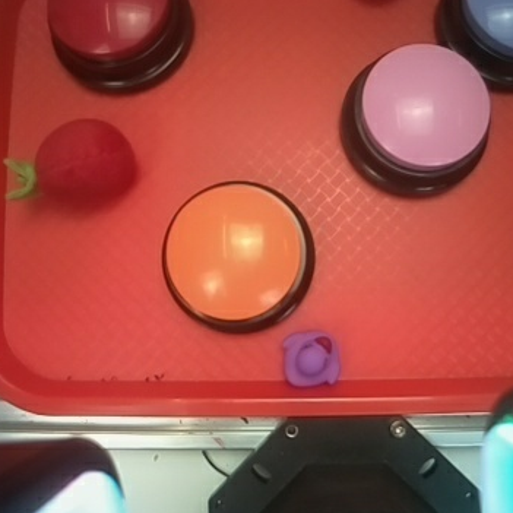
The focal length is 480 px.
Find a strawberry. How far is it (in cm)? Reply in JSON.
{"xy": [84, 161], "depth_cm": 25.1}
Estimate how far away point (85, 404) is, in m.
0.272
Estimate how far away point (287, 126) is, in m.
0.293
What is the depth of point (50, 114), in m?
0.291
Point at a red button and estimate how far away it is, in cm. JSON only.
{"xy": [113, 6], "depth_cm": 26.3}
